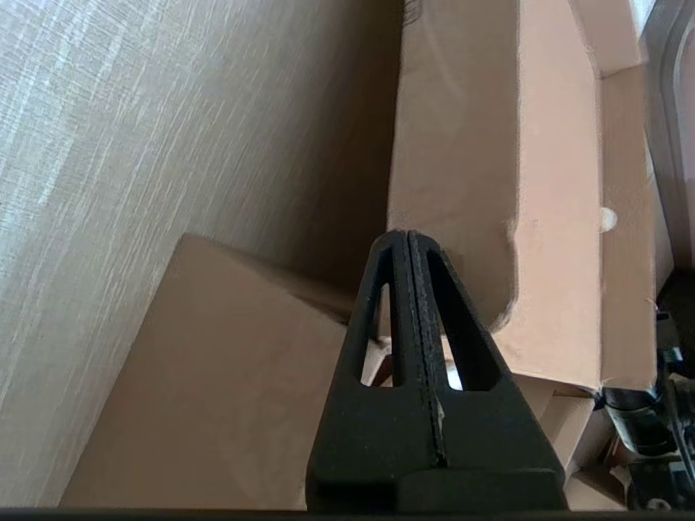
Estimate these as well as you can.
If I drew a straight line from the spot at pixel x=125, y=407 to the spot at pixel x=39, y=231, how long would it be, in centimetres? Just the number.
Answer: 9.4
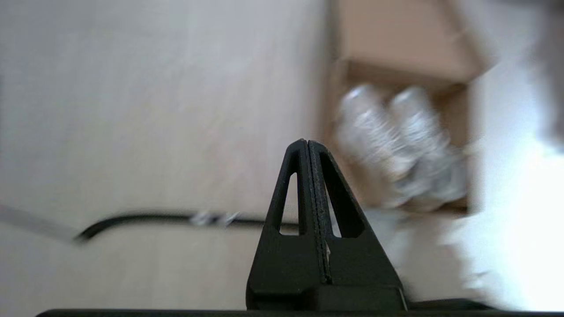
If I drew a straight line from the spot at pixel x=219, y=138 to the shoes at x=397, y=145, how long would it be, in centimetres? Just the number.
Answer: 40.6
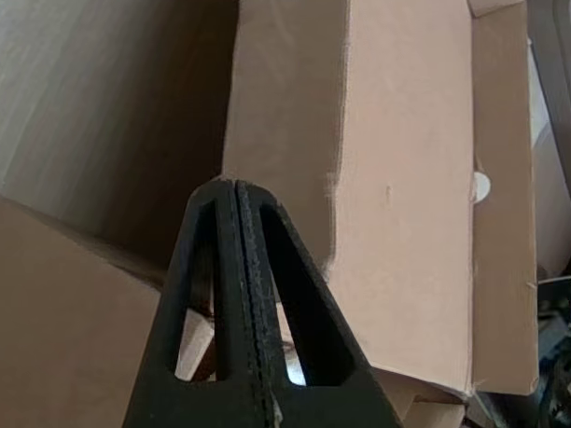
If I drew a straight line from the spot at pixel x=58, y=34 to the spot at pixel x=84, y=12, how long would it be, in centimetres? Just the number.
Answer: 2.0
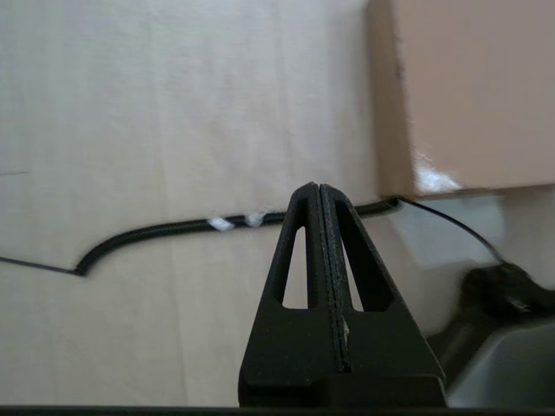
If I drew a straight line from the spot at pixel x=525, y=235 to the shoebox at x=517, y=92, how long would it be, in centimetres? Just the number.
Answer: 27.8
